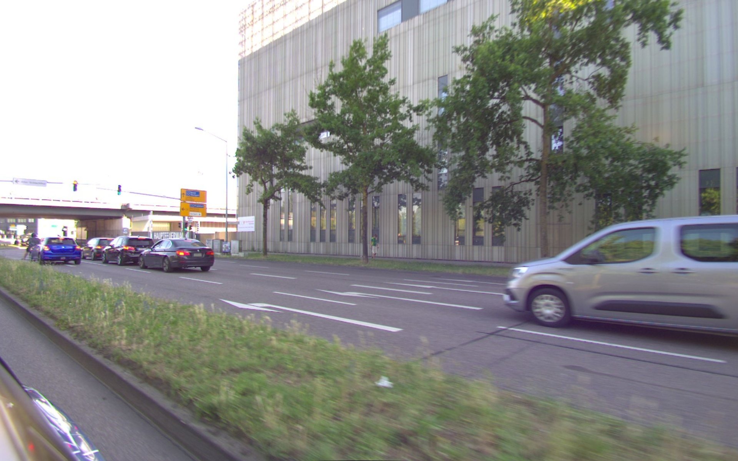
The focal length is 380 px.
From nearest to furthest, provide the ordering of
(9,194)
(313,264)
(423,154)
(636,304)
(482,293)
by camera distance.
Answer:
(636,304)
(482,293)
(423,154)
(313,264)
(9,194)

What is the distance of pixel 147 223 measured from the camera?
61720mm

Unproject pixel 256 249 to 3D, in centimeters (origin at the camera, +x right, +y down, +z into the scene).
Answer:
(-1144, 212, 4122)

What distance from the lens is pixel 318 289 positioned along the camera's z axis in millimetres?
11148

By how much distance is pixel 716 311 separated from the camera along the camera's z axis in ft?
16.3

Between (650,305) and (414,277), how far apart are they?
11544 millimetres

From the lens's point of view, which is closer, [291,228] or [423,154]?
[423,154]

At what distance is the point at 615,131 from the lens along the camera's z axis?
13000 millimetres

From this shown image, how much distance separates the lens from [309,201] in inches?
1188

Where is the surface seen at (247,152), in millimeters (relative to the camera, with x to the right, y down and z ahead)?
(-7853, -5067, 26053)

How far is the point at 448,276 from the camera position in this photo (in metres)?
16.8

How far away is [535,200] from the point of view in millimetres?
18845

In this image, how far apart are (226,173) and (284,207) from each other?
23.6 feet

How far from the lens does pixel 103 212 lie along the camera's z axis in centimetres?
6691

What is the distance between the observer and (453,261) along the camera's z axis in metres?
25.8

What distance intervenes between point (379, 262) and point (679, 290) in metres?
19.9

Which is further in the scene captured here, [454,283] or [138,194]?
[138,194]

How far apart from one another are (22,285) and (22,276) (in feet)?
6.10

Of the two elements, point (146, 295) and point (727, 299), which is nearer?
point (727, 299)

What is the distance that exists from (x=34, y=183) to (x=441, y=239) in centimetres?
2991

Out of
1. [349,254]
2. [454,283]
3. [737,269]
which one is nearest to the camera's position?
[737,269]

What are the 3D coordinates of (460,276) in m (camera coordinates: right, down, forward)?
(4.17, 1.97, 16.44)

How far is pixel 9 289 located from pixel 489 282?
14.6 metres
